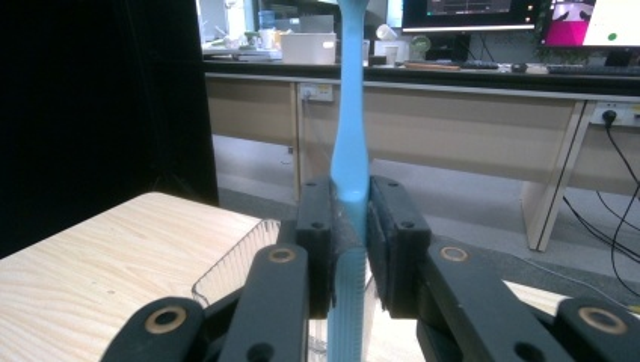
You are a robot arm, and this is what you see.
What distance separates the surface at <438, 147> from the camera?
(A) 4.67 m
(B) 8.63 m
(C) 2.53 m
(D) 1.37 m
(D)
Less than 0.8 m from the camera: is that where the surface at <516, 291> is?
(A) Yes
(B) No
(A)
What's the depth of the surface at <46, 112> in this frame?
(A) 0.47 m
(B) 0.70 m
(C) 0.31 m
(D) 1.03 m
(D)
